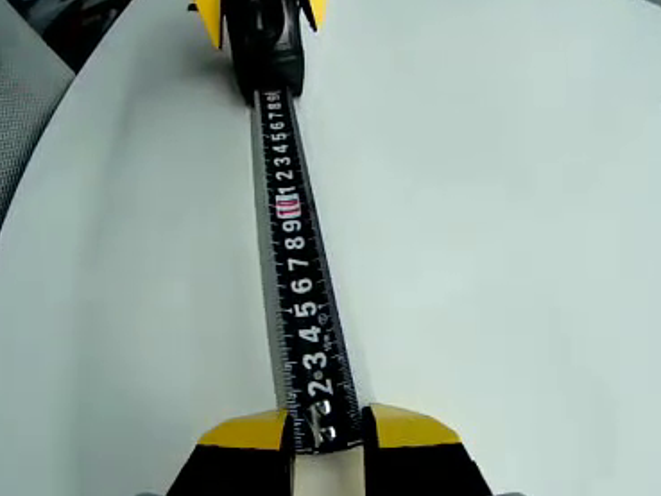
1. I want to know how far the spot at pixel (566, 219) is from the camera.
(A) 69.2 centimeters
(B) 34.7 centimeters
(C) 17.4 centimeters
C
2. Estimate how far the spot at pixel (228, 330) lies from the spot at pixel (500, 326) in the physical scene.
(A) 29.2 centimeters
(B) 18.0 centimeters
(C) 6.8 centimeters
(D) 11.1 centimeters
D
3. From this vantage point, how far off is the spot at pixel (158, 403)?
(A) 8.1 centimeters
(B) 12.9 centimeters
B
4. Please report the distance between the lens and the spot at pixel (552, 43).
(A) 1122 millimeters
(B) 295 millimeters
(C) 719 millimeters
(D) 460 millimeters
B
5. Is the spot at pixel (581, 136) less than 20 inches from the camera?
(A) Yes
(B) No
A
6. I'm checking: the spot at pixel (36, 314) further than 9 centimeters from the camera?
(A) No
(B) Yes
B
